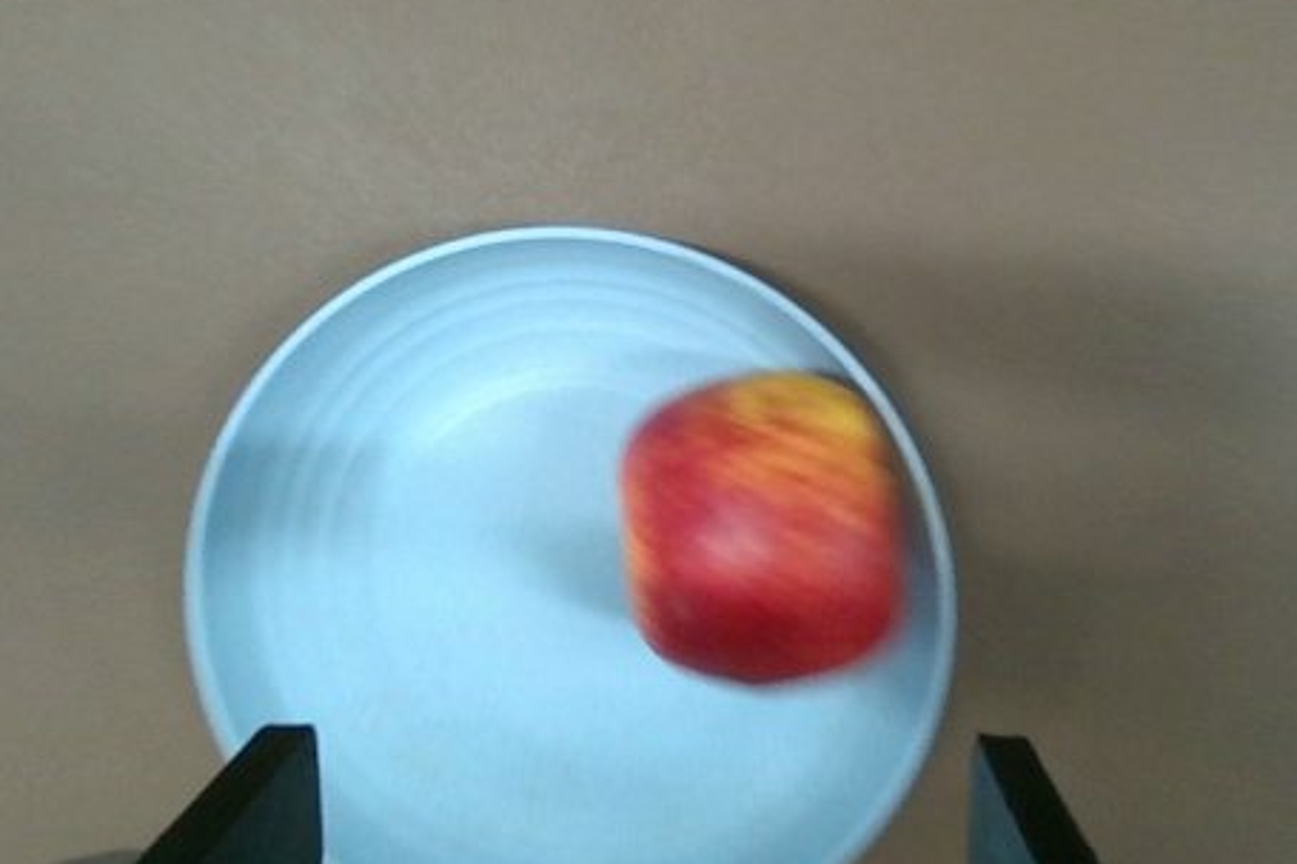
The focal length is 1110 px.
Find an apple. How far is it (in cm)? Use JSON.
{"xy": [759, 503], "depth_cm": 24.7}
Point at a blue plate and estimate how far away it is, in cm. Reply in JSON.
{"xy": [551, 802], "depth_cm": 30.9}
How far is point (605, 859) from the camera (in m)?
0.307
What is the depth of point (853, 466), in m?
0.259
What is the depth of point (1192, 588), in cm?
30.4
